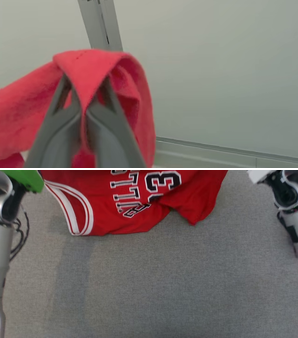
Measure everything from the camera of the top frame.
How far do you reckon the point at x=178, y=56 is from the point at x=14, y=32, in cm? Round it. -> 41 centimetres.
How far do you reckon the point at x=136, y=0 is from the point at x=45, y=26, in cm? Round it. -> 24 centimetres.
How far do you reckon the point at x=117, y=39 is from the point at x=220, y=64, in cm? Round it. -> 21 centimetres.
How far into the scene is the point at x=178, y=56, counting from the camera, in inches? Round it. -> 24 inches.
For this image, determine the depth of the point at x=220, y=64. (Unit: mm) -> 590 millimetres.
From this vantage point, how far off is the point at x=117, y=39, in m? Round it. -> 0.60 metres.
